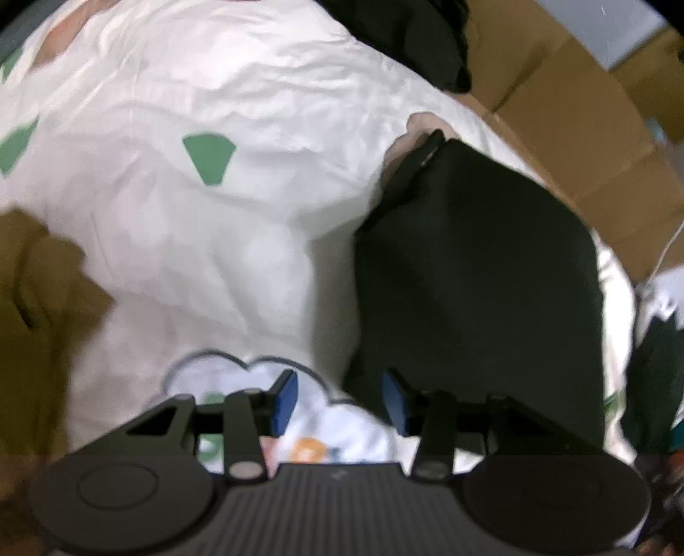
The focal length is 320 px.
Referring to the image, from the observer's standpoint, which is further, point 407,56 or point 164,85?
point 407,56

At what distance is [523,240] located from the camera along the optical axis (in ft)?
0.797

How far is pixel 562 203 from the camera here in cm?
26.6

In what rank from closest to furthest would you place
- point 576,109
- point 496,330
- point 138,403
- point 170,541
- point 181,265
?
point 170,541, point 138,403, point 181,265, point 496,330, point 576,109

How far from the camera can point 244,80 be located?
241 millimetres

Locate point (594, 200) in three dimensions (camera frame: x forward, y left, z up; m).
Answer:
(0.397, -0.444, 0.178)

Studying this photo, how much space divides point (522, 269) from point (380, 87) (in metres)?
0.249

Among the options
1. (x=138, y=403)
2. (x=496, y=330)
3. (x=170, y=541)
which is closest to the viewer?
(x=170, y=541)

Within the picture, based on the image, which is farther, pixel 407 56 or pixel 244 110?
pixel 407 56

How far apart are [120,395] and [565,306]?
352 millimetres

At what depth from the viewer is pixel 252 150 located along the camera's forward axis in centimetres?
22.8

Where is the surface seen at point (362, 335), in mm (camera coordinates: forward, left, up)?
(198, -15, -21)

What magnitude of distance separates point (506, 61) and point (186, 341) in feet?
1.816

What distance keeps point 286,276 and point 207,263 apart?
0.054 m

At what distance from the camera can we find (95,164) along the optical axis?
0.173 metres

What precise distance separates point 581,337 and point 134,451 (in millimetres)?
326

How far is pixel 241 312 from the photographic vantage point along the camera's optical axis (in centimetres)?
19.7

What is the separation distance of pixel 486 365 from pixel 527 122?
431 mm

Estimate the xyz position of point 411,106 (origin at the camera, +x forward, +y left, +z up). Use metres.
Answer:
(0.305, -0.083, 0.223)

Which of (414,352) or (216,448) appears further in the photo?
(414,352)

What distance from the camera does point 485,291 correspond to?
0.739 feet

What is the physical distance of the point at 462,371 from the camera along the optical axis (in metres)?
0.210

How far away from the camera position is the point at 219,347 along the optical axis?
7.40 inches
